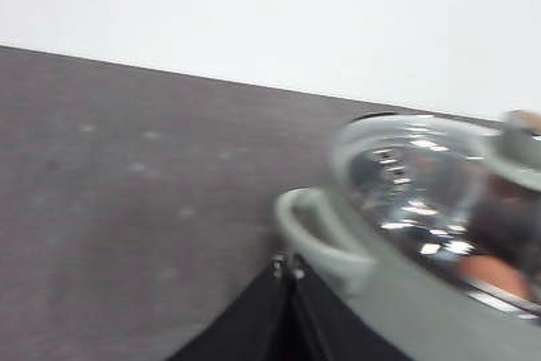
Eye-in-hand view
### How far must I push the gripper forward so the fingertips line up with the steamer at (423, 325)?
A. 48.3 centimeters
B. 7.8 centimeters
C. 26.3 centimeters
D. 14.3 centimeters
D

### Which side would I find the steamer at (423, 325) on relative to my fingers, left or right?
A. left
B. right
B

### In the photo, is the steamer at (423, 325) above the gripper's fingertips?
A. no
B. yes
A

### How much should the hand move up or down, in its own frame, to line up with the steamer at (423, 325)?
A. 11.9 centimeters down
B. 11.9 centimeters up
A

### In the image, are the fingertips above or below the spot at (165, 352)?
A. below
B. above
B

